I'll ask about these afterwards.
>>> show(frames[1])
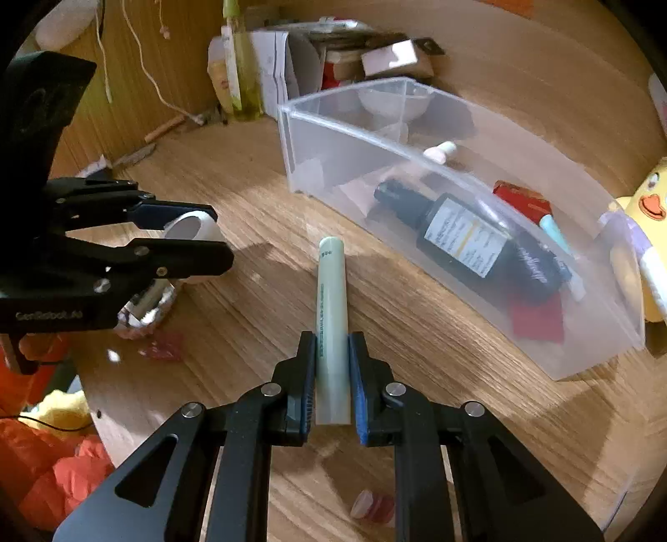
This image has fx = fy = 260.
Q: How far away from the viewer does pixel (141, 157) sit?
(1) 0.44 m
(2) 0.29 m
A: 2
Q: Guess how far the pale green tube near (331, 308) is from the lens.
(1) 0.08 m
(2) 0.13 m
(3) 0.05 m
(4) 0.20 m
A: 2
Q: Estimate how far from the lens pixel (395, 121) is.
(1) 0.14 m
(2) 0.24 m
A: 2
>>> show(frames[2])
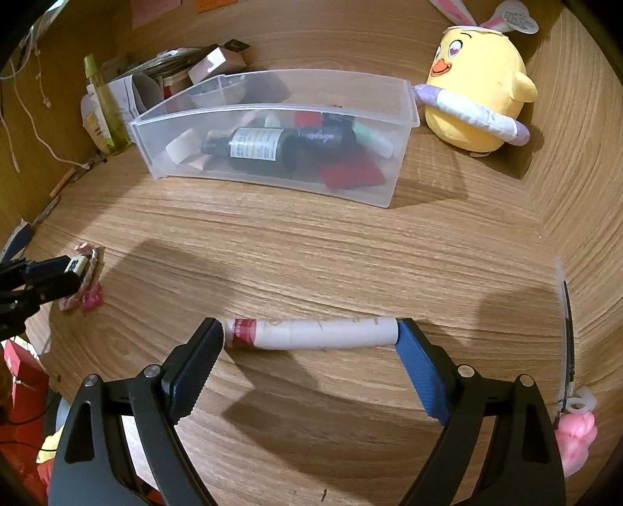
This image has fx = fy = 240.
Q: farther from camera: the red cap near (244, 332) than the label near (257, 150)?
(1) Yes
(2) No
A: 2
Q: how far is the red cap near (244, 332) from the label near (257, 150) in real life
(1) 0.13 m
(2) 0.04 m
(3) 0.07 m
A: 1
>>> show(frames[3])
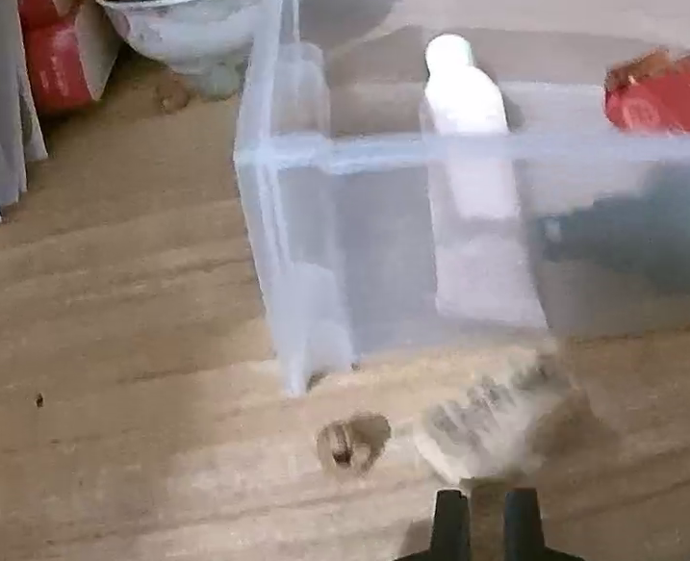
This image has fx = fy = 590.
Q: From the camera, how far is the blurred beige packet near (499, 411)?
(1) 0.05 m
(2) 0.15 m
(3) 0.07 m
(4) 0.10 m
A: 2
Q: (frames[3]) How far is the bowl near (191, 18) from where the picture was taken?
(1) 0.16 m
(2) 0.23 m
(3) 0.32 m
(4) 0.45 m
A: 2
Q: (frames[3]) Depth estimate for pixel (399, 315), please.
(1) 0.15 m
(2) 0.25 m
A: 1
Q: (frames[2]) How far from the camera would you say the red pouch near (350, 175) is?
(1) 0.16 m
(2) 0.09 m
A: 1
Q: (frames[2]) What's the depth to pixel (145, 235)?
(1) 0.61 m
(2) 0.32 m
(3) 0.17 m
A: 3
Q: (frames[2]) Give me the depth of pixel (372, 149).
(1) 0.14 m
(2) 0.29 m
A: 1
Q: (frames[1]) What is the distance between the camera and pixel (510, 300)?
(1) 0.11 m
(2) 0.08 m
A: 1
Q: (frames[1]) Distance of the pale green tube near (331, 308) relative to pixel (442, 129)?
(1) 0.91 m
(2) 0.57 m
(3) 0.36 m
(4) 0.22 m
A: 4
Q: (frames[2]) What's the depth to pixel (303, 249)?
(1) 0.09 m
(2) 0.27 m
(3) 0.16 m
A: 3
